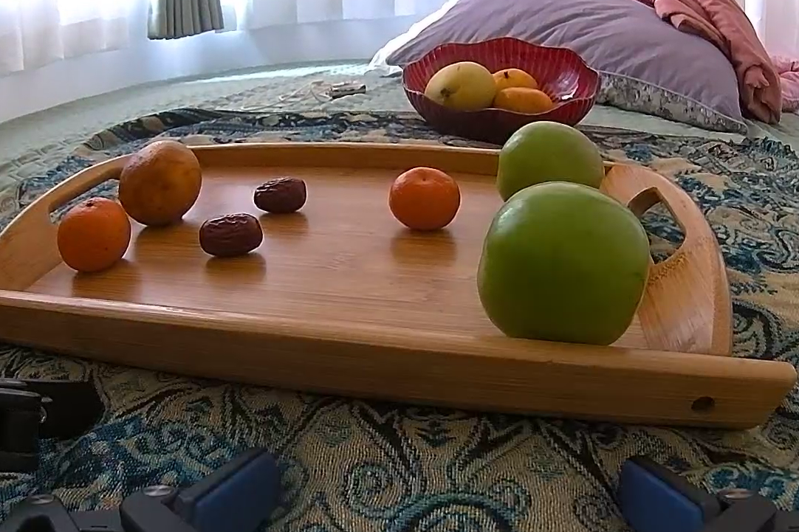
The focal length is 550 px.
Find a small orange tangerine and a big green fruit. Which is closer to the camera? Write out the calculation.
Small orange tangerine: pixel (425, 198), depth: about 27.1 cm
Big green fruit: pixel (565, 255), depth: about 16.1 cm
Compare the depths: 16.1 < 27.1
Closer: big green fruit
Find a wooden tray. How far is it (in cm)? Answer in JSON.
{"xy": [347, 302], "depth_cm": 22.1}
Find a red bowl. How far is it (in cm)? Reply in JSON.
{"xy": [560, 72], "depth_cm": 59.2}
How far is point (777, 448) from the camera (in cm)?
15.4
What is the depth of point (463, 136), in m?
0.53
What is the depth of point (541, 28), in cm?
88.1
